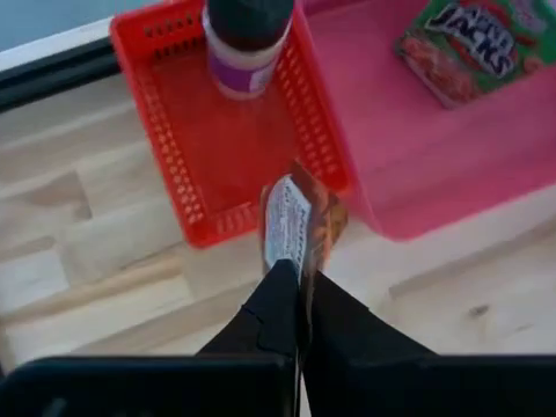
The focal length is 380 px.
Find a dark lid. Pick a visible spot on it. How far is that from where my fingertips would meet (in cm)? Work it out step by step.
Where the fingertips would meet: at (294, 277), depth ≈ 11.0 cm
Dark lid: at (249, 22), depth ≈ 17.8 cm
Forward = object depth − fingertip depth = 17.8 − 11.0 = 6.8 cm
Right of the fingertips ≈ -1.5 cm
Down from the fingertips ≈ -10.9 cm
Distance = √(forward² + right² + down²) = √(6.8² + (-1.5)² + (-10.9)²) = 12.9 cm
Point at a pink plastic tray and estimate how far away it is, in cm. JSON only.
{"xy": [445, 161], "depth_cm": 30.6}
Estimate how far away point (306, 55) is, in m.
0.233
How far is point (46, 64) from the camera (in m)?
0.260
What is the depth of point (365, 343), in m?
0.062
